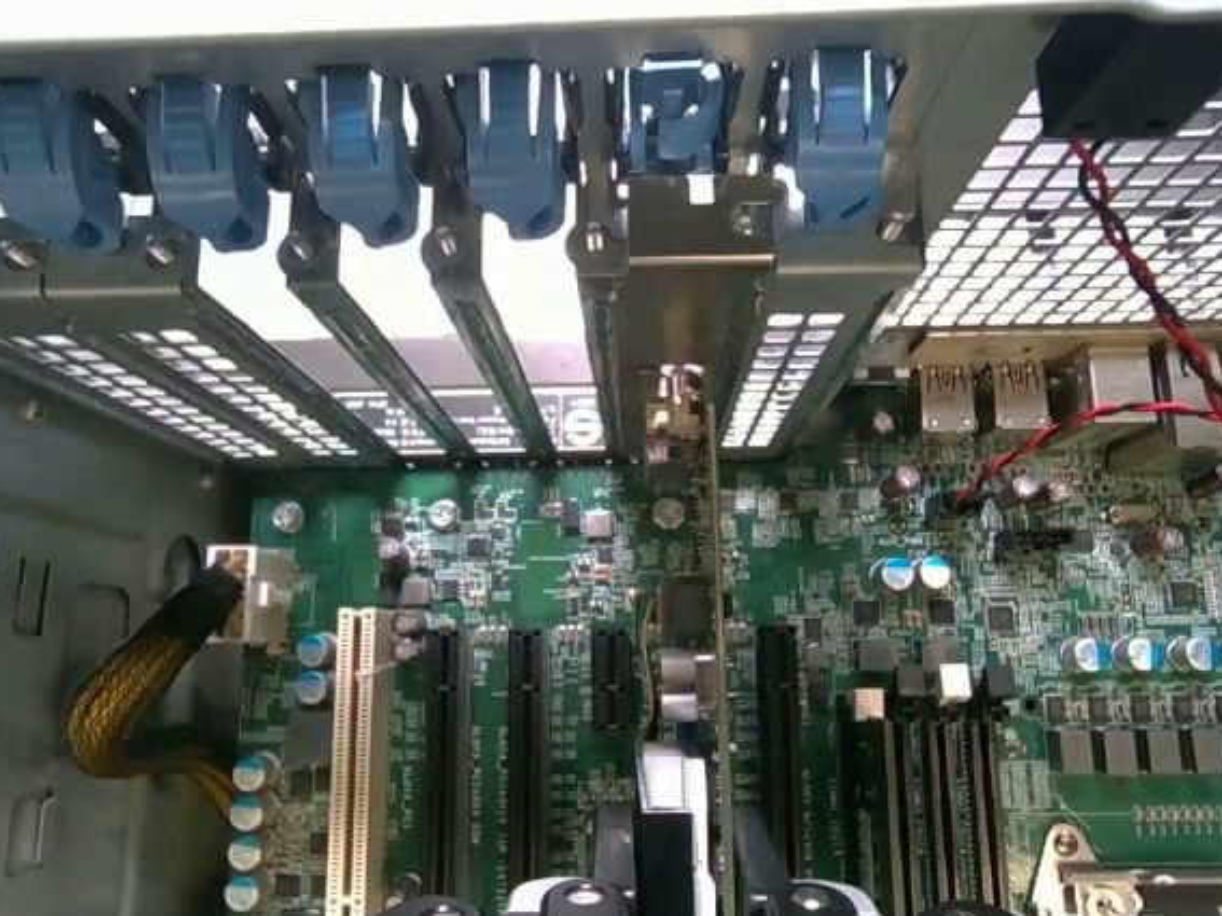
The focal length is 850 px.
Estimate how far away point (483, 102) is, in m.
0.10
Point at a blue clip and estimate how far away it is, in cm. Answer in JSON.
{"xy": [207, 169], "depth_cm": 10.6}
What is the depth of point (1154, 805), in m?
0.20
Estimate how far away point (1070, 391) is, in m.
0.20
